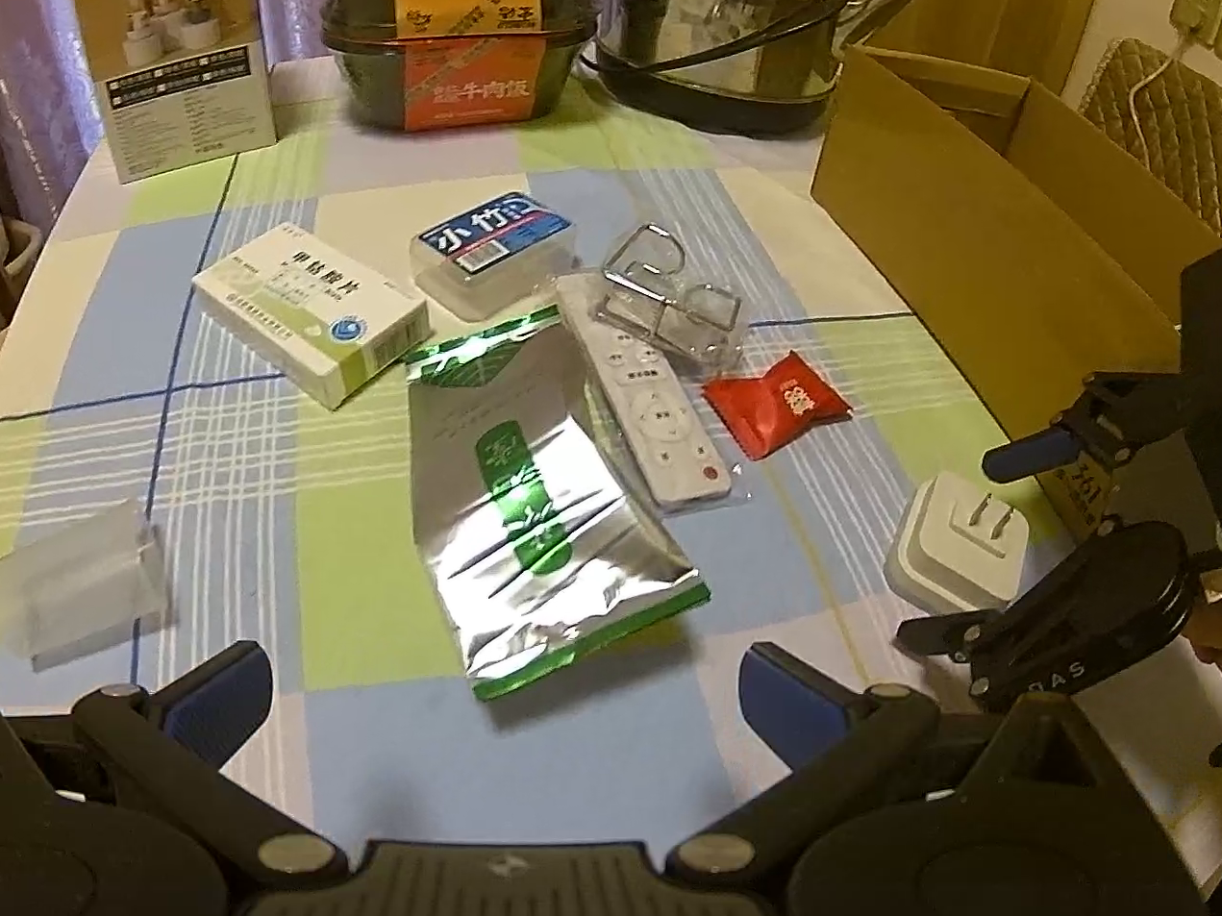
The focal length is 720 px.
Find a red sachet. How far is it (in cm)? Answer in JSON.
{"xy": [769, 409], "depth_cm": 33.0}
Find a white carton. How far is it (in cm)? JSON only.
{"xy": [326, 318], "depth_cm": 34.3}
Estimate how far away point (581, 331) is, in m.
0.353
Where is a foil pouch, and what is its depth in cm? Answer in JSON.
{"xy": [545, 557], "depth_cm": 23.4}
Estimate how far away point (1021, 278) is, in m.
0.300
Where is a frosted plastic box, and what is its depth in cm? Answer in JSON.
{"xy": [486, 258], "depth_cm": 36.6}
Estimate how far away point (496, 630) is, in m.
0.227
